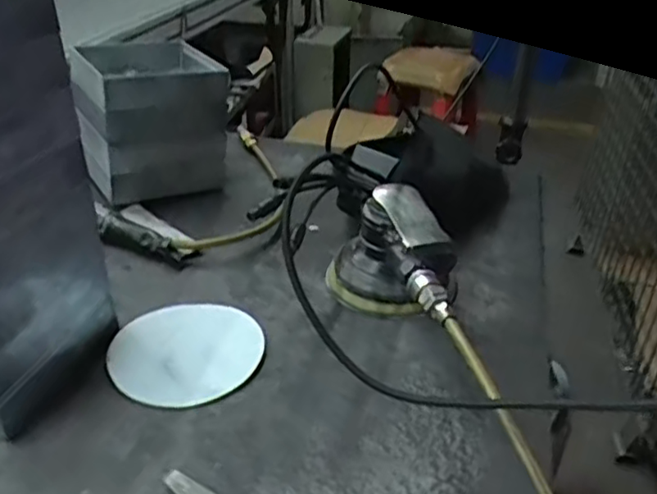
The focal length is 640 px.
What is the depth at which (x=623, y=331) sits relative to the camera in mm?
1708

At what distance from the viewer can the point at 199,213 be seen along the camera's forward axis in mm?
703

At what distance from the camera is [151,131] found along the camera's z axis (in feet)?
2.19

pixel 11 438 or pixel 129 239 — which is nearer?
pixel 11 438

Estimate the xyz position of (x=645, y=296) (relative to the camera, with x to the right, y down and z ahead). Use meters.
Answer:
(0.845, 0.132, 1.712)

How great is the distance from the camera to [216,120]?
699mm

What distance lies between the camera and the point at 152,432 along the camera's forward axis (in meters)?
0.44

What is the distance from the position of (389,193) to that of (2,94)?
29.9cm

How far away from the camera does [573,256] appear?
248.4cm

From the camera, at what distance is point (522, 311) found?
1.903 feet

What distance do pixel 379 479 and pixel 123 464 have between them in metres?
0.17

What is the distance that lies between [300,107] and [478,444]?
7.630 feet

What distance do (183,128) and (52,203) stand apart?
0.27 metres

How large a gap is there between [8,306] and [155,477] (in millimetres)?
142

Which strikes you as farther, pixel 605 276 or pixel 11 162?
pixel 605 276

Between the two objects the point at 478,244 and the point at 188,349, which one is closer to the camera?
the point at 188,349

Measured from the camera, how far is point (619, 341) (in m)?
1.68

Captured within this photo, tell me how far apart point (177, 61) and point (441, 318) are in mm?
511

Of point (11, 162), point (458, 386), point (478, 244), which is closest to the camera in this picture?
point (11, 162)

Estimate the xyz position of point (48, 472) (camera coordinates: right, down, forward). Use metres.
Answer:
(-0.178, 0.143, 0.408)

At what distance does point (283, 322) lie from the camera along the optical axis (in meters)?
0.54

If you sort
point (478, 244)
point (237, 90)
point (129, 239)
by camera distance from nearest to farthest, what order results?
point (129, 239), point (478, 244), point (237, 90)

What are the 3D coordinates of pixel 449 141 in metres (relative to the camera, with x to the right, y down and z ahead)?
(0.148, -0.129, 0.783)
